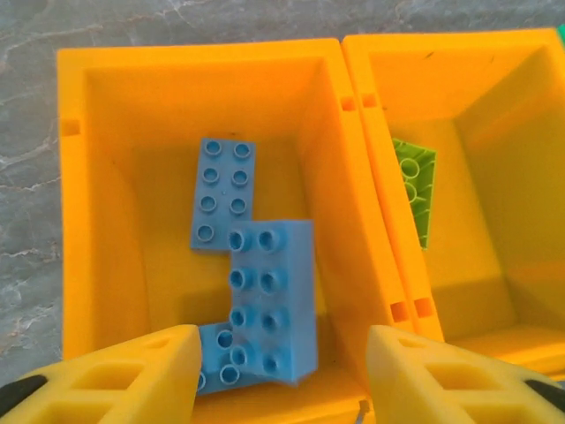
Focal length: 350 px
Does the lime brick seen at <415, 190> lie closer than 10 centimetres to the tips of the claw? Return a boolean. False
